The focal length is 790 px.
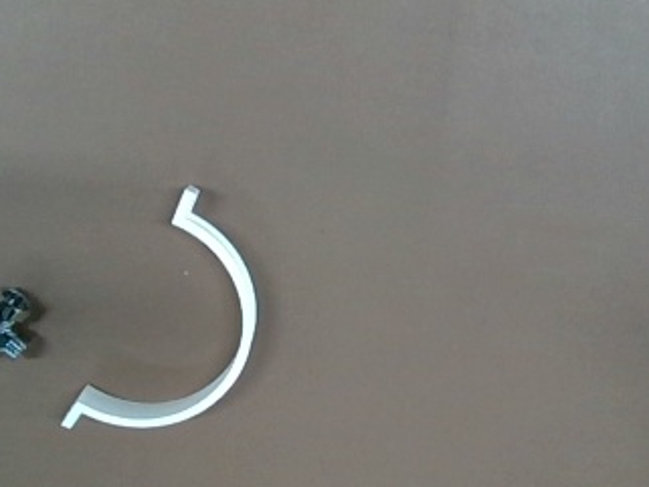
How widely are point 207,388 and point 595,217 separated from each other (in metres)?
0.301

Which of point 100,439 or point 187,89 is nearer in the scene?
point 187,89

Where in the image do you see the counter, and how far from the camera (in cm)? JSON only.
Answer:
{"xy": [583, 31], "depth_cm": 52.1}

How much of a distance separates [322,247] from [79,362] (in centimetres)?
19.4

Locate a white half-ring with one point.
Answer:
(247,326)

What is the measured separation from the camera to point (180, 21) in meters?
0.517

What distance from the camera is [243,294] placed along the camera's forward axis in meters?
0.541

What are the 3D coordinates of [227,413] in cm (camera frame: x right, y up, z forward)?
(-7.1, -12.4, 57.6)

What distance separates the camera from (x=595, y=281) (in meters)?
0.558

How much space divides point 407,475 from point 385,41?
12.46 inches

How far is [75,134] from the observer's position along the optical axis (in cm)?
53.2

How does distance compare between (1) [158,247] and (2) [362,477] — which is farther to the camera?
(2) [362,477]

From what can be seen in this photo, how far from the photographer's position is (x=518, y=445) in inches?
22.98

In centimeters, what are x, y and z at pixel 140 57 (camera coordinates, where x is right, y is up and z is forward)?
(-12.3, 12.5, 52.2)

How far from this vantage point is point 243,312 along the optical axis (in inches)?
21.38

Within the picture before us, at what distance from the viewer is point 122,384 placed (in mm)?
570

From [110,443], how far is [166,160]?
214mm

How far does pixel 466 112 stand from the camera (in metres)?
0.532
